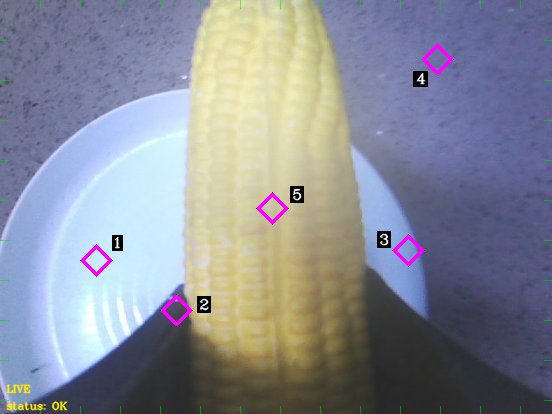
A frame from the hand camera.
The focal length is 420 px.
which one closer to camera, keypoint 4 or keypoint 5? Keypoint 5
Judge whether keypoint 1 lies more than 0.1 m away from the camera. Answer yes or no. Yes
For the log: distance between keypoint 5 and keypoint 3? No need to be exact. Approx. 0.11 m
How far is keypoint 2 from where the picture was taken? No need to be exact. Approx. 0.10 m
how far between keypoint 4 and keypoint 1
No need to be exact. Approx. 0.20 m
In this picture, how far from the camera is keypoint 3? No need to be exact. Approx. 0.18 m
